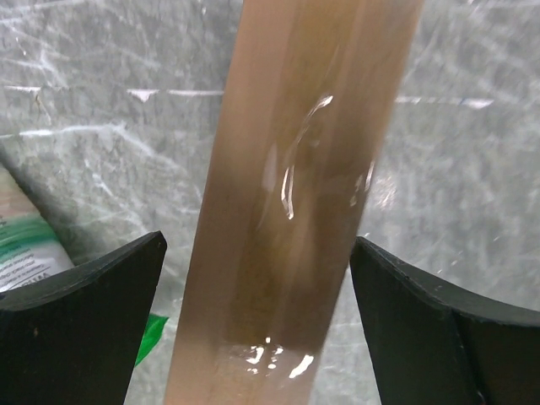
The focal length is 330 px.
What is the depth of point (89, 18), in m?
0.289
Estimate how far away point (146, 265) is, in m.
0.130
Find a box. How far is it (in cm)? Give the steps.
Location: (295, 194)
Endpoints: (206, 183), (361, 217)
Span in the image = √((361 - 206)² + (217 - 183)²) = 159 px
Actual span ≈ 5.9 cm
Distance from the camera = focal length · actual span / span in the image = 330 · 5.9 / 159 = 12.2 cm
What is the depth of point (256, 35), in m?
0.113
